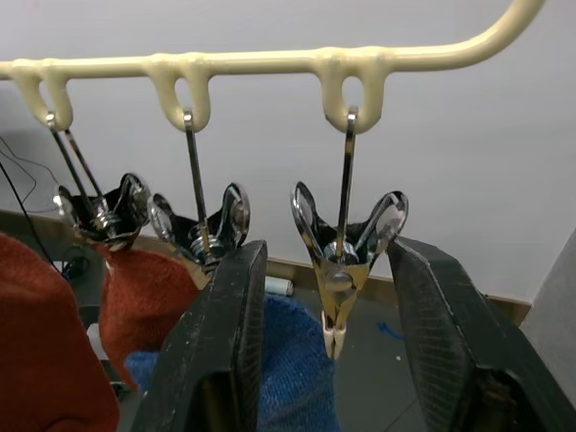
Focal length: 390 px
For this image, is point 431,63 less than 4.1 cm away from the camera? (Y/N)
N.
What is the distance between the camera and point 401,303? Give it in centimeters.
It's roughly 9.5 cm from the lens.
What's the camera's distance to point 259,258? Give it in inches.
About 3.7 in from the camera.
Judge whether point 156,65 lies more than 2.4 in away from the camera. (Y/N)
Y.
